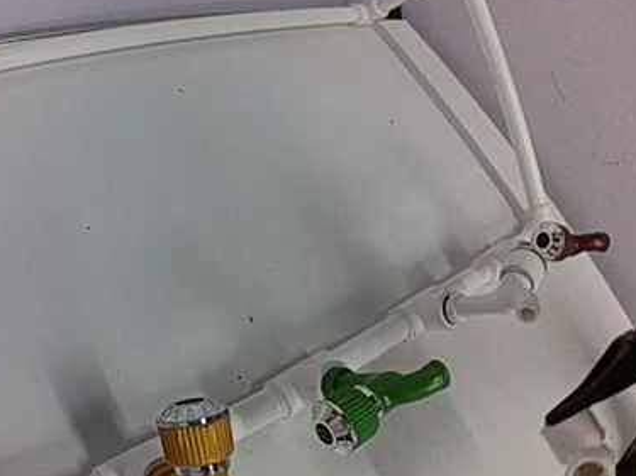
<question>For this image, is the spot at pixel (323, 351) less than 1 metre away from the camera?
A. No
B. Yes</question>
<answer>B. Yes</answer>
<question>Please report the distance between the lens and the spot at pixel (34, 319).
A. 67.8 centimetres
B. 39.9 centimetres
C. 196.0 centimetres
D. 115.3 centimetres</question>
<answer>B. 39.9 centimetres</answer>
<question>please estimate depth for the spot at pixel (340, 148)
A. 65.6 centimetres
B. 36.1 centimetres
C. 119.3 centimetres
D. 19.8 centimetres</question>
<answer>A. 65.6 centimetres</answer>
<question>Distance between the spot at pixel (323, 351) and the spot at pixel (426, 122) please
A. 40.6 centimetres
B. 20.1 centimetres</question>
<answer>A. 40.6 centimetres</answer>
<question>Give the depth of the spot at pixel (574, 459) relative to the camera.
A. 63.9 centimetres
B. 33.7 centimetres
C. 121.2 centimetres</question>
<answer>B. 33.7 centimetres</answer>
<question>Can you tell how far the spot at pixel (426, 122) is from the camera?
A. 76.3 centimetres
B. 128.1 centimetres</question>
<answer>A. 76.3 centimetres</answer>
